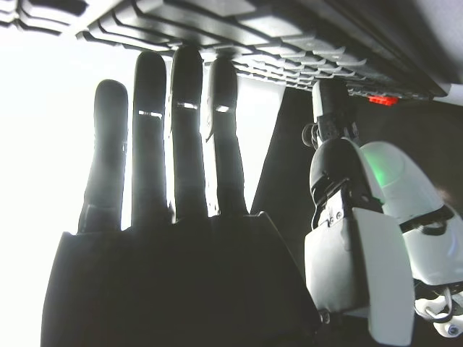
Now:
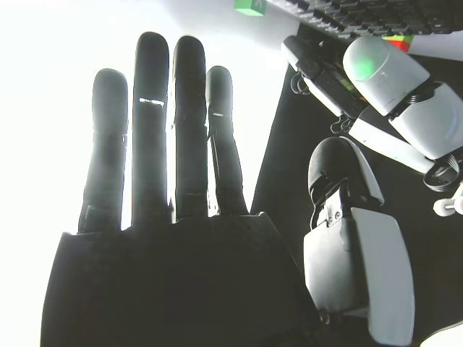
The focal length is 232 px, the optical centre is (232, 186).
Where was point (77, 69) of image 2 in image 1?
[63, 127]
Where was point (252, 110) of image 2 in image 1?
[241, 154]
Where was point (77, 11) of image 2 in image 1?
[63, 74]
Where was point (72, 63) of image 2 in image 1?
[58, 122]
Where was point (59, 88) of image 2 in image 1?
[45, 145]
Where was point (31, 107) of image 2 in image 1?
[17, 163]
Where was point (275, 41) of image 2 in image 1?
[265, 87]
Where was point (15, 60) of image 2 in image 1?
[3, 121]
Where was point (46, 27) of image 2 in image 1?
[33, 91]
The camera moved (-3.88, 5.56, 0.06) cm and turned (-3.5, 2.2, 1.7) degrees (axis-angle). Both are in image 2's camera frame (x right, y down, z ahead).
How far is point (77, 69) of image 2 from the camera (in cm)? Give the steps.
Match in image 1: (63, 127)
Lens distortion: too large to triangulate
Depth ≈ 26.4 cm
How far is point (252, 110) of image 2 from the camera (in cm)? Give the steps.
Match in image 1: (241, 154)
Lens distortion: small
Without the rotation = (241, 154) rotated by (3.5, -2.2, -1.7) degrees = (231, 139)
Shift in y = 139 - 110 = 29 px
Pixels from centre = 139 - 186 = -47 px
Depth = (focal length × move down - pixels from centre × move ahead) / shift = (232 × 5.56 - (-47) × 0.06) / 29 = (1289.92 - (-2.82)) / 29 = 1292.74 / 29 = 44.6 cm
